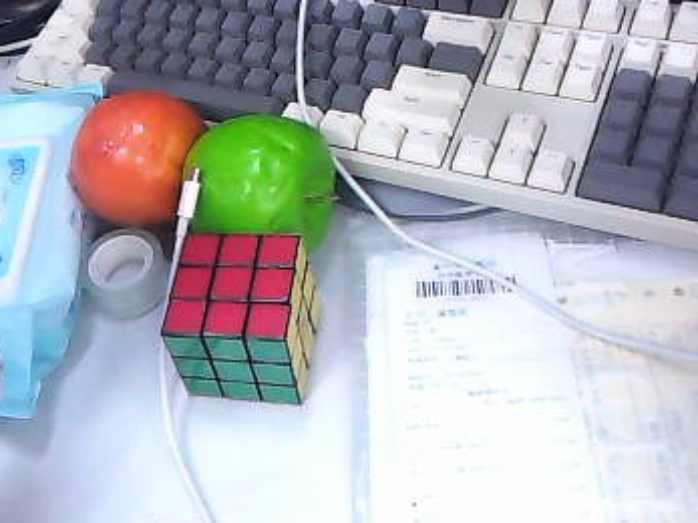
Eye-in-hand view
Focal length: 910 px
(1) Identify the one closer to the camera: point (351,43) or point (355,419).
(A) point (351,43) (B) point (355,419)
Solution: (B)
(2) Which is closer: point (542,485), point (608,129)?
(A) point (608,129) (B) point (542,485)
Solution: (B)
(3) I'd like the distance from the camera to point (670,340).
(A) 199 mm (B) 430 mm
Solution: (B)
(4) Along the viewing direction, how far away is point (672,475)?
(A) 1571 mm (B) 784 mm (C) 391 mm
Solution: (C)
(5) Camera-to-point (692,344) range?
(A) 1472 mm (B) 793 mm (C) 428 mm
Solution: (C)
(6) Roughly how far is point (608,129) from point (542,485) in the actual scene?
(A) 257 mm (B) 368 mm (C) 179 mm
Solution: (C)
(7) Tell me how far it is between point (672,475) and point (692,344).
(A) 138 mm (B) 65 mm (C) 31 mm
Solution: (B)
